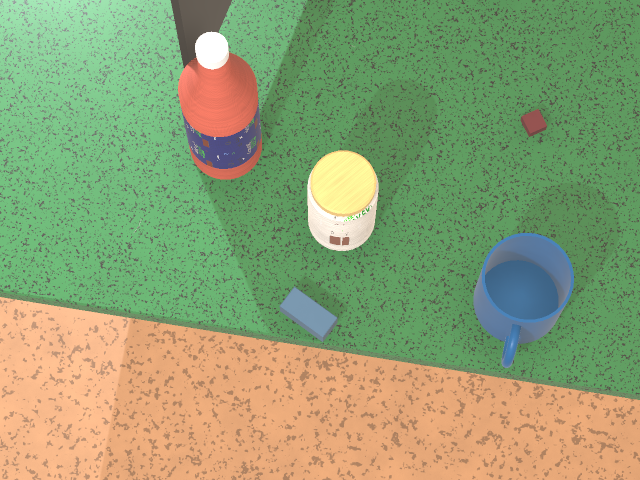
viewer distance to the point at column 91, row 456 ... 2.76 meters.
depth of the bottle @ column 220, row 109 ... 1.88 meters.
the mug @ column 522, row 290 camera depth ... 2.05 meters.
the point at column 510, row 50 range from camera ... 2.12 meters.
the block @ column 533, row 122 depth value ... 2.08 meters.
